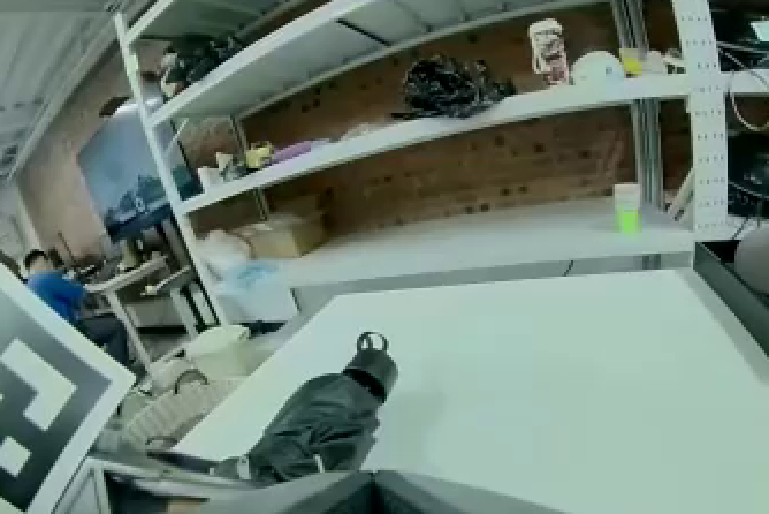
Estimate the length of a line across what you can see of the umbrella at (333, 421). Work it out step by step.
True size ~ 5.6 cm
Opposite edges: (295, 389), (366, 448)
Size in pixels = sqrt((366 - 295)**2 + (448 - 389)**2) = 92 px
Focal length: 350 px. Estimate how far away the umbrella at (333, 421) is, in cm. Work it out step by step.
Distance from the camera = focal length * true size / size in pixels = 350 * 5.6 / 92 = 21.3 cm
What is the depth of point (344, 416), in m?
0.201
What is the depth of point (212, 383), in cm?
113.7
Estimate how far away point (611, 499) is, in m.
0.153
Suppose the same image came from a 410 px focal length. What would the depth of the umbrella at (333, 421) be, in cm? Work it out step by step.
Distance from the camera = focal length * true size / size in pixels = 410 * 5.6 / 92 = 25.0 cm
